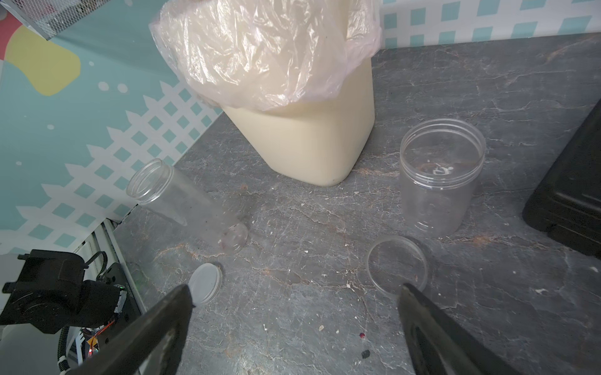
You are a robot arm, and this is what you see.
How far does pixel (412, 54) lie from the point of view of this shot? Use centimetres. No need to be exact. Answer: Approximately 46 centimeters.
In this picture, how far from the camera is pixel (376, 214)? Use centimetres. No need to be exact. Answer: Approximately 30 centimeters.
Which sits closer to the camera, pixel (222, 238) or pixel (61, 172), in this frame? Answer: Pixel (222, 238).
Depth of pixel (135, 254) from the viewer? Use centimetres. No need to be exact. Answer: Approximately 46 centimeters.
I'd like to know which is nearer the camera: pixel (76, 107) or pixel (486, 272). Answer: Pixel (486, 272).
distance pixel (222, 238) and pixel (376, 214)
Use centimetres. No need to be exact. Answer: Approximately 23 centimeters.
